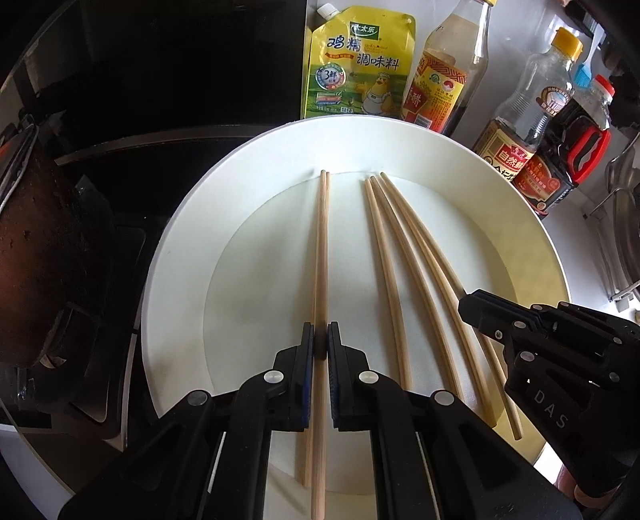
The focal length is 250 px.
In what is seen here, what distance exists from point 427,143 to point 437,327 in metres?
0.15

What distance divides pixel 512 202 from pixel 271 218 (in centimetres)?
20.9

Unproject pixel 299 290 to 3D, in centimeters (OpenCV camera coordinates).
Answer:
(-1.4, 1.6, 16.3)

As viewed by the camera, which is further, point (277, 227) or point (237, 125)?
point (237, 125)

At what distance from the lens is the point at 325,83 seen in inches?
9.43

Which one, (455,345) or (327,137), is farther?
(327,137)

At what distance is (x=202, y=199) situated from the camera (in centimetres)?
12.8

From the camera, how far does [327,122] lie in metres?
0.16

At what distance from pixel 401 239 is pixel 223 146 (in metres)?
0.23

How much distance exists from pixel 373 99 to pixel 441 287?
240 mm

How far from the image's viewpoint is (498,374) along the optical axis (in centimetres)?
13.8

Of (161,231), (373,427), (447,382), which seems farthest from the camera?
(161,231)

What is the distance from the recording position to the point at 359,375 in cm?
7.9

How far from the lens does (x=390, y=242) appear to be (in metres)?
0.18

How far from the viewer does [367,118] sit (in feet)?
0.55

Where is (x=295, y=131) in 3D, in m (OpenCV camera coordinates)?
(-0.018, -0.098, 0.157)

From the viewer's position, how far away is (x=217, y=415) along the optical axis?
0.209ft

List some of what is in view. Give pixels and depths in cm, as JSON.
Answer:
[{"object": "yellow seasoning pouch", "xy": [355, 64], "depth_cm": 22.0}]
